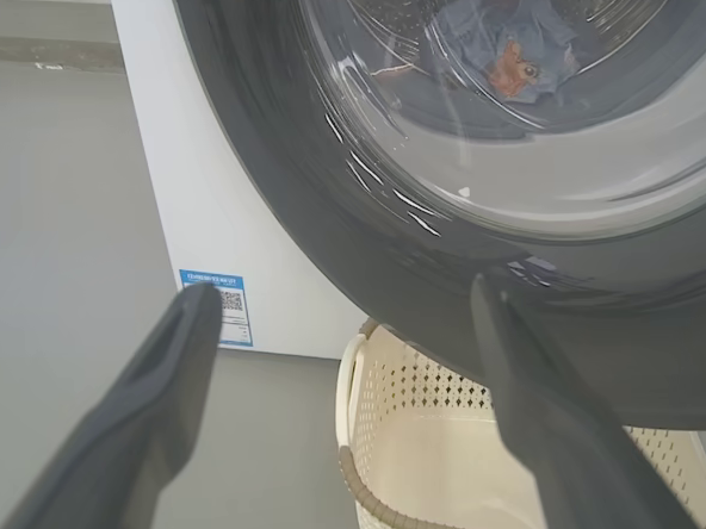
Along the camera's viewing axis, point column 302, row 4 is 41.0 centimetres out.
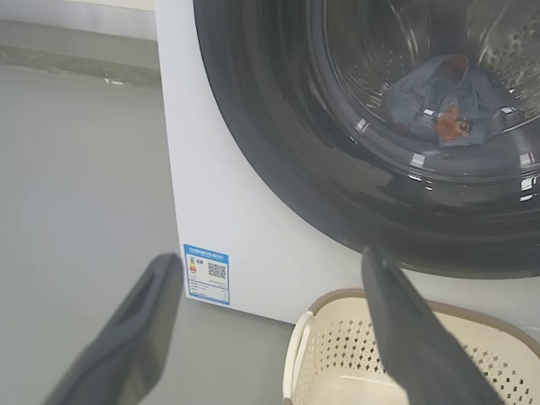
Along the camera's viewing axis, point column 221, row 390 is 56.3 centimetres out.
